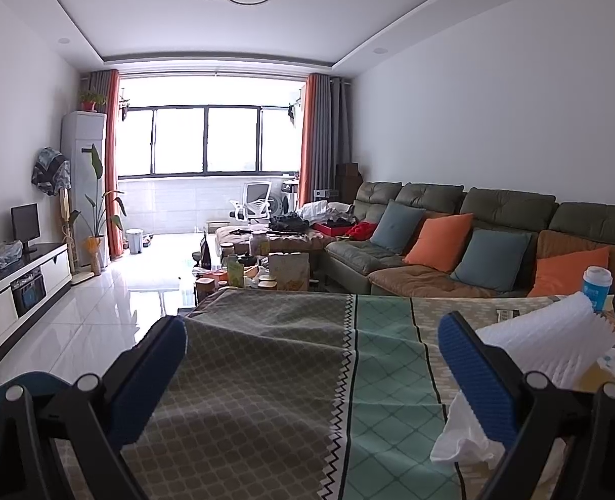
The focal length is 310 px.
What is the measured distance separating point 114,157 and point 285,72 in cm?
234.2

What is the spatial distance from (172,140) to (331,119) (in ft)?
8.216

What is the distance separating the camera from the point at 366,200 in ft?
9.839

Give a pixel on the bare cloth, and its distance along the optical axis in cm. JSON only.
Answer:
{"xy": [262, 398], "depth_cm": 24.8}

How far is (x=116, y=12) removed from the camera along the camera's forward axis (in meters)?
1.646

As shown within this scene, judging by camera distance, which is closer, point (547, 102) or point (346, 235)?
point (547, 102)

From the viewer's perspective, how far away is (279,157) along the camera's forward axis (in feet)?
16.161

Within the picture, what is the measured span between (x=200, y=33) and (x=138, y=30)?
0.637 m

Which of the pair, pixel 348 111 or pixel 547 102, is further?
pixel 348 111

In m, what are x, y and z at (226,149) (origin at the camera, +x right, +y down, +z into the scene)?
(-1.300, -1.577, 4.654)

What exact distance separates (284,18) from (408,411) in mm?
2967

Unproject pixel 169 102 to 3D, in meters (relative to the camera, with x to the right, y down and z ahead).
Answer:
(-2.200, -2.270, 4.170)

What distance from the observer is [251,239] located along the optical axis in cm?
190.5

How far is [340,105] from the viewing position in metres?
3.697

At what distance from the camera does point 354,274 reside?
2013 mm

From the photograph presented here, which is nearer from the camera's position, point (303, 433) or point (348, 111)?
point (303, 433)

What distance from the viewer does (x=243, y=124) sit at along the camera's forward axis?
4.649m

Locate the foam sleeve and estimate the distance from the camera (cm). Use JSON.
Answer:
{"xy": [552, 337], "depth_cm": 17.7}

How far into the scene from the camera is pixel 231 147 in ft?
15.348
